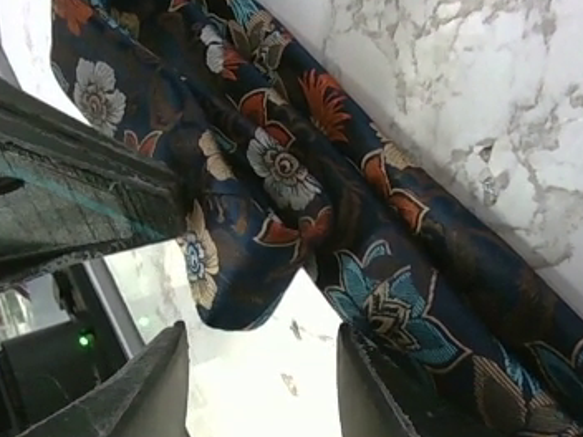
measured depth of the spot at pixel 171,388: 11.5 centimetres
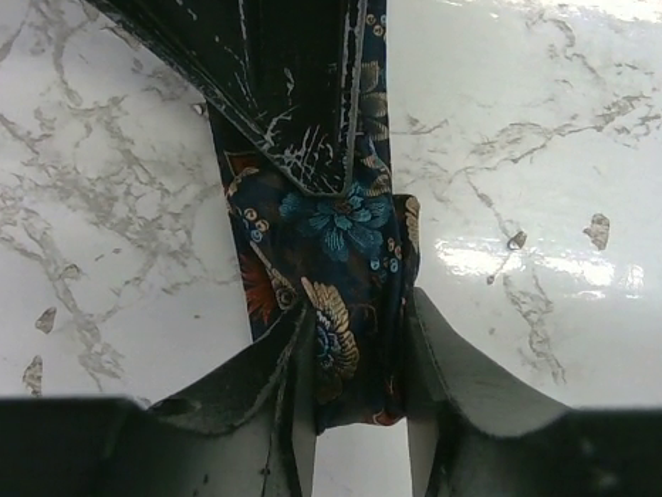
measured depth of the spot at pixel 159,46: 11.6 centimetres
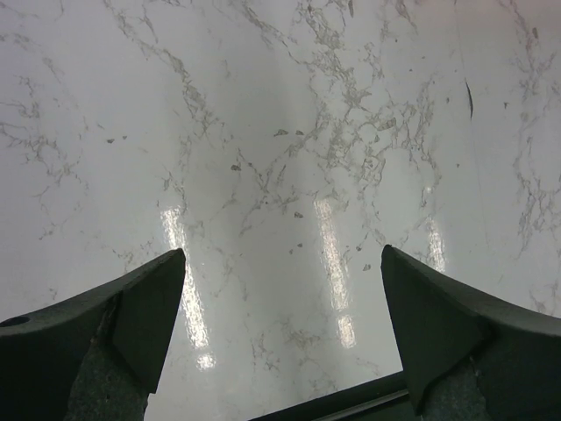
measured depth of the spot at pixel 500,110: 43.0 centimetres
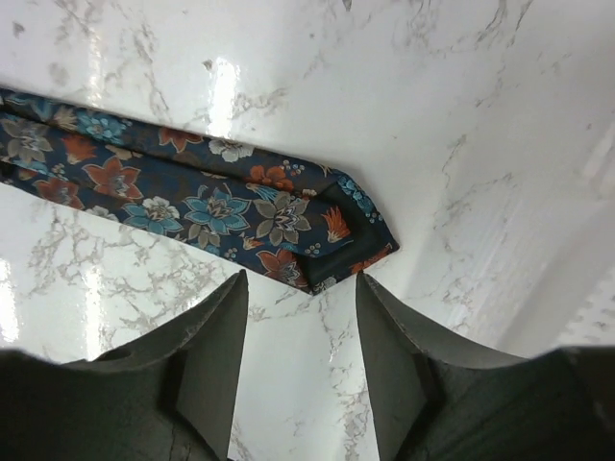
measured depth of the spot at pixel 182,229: 23.6 centimetres
